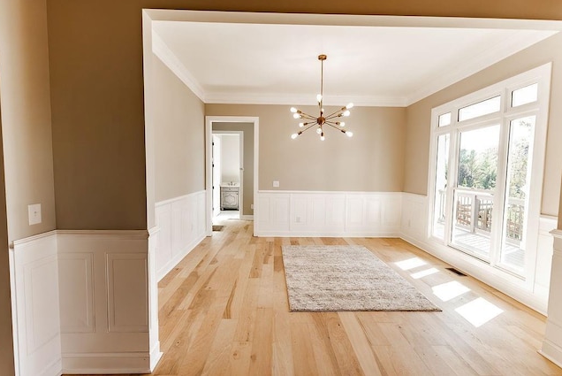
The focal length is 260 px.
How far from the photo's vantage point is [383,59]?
3.46 m

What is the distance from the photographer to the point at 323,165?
5320mm

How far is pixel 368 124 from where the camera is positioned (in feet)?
17.3

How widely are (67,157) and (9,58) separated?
59cm

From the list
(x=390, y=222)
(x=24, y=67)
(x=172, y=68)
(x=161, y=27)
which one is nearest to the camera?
(x=24, y=67)

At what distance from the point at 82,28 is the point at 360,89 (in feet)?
13.9

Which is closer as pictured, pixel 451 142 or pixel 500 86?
pixel 500 86

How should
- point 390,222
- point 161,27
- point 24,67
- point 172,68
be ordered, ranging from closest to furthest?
point 24,67
point 161,27
point 172,68
point 390,222

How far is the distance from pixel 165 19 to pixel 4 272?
1.81 m

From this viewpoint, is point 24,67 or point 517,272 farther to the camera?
point 517,272

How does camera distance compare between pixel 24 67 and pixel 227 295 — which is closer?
pixel 24 67

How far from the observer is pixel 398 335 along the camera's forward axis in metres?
2.16

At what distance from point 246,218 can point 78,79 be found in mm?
5788

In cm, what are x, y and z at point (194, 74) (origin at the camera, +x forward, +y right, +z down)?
(406, -137, -179)

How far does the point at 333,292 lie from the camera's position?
2897 mm

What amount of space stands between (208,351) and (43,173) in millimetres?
1668

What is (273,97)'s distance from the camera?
5105 millimetres

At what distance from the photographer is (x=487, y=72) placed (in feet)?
10.7

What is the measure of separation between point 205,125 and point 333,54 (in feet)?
9.53

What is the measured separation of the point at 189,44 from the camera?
3.08 metres

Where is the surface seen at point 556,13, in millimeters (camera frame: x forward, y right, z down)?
(1708, 1828, -1156)

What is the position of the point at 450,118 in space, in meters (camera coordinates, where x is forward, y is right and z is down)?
(4.03, 2.65, -1.08)

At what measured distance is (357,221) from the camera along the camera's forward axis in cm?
540
